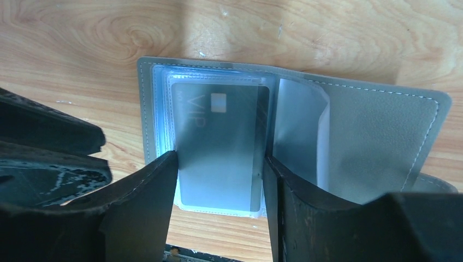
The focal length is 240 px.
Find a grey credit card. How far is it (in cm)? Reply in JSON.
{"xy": [220, 111], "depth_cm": 13.3}
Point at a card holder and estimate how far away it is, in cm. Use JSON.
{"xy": [348, 130], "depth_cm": 11.9}
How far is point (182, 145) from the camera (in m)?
0.144
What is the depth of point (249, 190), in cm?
15.0
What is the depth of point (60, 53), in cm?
15.5
